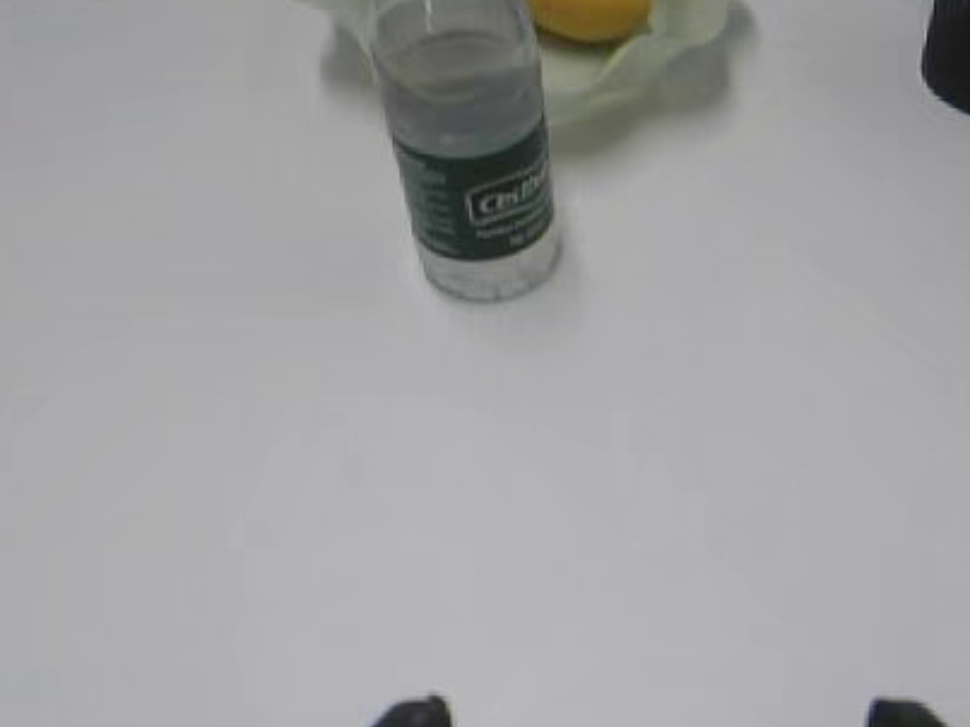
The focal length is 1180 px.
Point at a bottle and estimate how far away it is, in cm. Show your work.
Pixel: (453, 42)
Edges: (389, 122), (542, 105)
Apparent size = sqrt((542 - 389)**2 + (122 - 105)**2) = 154 px
Physical size ~ 5.5 cm
Depth = focal length * physical size / apparent size = 1180 * 5.5 / 154 = 42.1 cm
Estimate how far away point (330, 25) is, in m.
0.60
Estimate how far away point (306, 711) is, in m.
0.38
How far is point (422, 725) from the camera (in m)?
0.11
